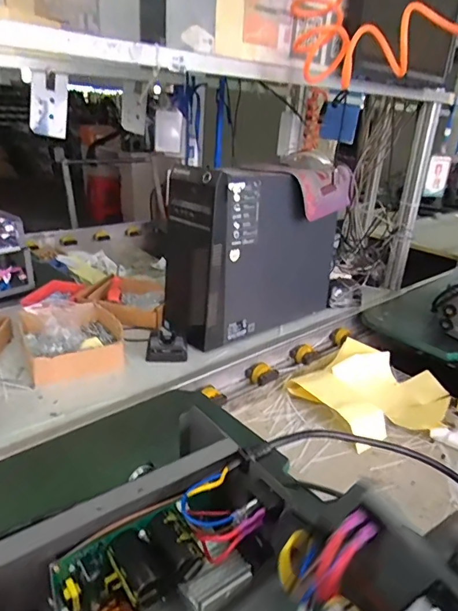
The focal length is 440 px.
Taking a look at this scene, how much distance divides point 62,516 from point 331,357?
0.831m

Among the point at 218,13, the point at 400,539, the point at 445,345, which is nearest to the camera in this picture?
the point at 400,539

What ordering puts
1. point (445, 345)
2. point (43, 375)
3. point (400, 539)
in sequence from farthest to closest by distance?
point (445, 345) → point (43, 375) → point (400, 539)

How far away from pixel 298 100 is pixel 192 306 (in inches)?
36.27

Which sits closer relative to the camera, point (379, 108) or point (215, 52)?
point (215, 52)

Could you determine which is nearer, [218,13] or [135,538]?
[135,538]

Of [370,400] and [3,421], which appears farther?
[370,400]

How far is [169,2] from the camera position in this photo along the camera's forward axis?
0.591 m

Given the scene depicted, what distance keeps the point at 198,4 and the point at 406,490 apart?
814 millimetres

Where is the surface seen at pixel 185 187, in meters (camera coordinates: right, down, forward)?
(-0.088, -0.241, 0.906)

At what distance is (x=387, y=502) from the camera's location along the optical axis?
737 millimetres

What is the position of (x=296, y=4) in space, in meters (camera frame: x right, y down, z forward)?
(0.112, -0.496, 0.733)

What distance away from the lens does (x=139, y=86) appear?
1163 mm

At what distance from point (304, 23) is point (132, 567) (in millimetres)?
838

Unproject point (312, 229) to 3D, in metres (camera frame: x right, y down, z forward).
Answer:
(0.195, -0.176, 1.034)

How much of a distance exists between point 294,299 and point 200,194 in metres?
0.369

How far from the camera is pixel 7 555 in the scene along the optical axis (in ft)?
1.024

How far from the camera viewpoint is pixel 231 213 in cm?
88.1

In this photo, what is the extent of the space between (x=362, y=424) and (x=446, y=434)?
0.159m

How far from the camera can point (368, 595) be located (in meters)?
0.317

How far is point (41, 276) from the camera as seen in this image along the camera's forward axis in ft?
4.518

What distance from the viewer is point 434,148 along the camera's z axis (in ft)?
4.049

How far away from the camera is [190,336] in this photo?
982 millimetres
